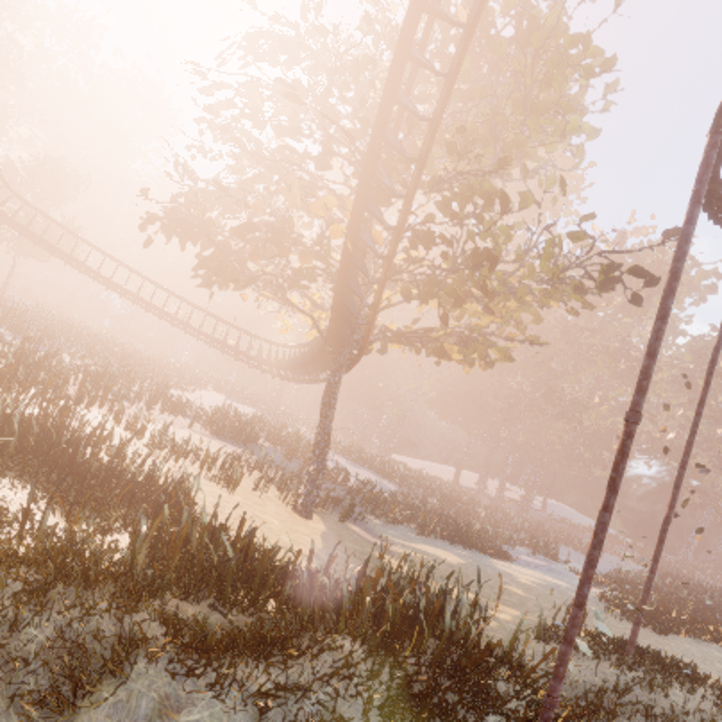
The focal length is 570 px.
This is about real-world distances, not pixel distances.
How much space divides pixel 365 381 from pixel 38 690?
196 ft

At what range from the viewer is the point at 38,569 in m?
7.14

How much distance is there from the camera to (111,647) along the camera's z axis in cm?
580

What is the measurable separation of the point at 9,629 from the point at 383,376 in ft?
199

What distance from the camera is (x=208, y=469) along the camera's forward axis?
1911cm

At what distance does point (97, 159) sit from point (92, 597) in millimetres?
70630

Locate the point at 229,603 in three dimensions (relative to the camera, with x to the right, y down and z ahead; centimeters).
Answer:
(-224, 414, 907)

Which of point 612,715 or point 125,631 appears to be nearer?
point 125,631

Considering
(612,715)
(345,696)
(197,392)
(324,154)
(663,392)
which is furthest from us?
(663,392)

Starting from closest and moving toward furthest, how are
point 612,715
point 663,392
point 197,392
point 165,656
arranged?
point 165,656
point 612,715
point 197,392
point 663,392

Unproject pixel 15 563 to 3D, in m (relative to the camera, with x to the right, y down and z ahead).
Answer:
(-4.61, 2.69, 6.84)

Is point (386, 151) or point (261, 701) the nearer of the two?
point (261, 701)

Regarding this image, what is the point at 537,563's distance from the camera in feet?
105

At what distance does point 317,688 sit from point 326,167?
13868 mm

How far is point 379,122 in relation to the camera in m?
15.0

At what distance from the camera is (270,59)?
2153cm

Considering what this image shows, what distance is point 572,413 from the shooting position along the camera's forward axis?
56467 mm

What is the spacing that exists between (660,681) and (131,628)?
12727 mm

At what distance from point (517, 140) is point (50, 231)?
36.0m

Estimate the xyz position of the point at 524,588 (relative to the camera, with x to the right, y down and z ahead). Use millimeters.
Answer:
(6127, 8728, 21490)

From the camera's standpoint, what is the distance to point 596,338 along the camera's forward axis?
2454 inches

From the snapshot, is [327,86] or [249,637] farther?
[327,86]

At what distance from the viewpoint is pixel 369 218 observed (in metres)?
18.3
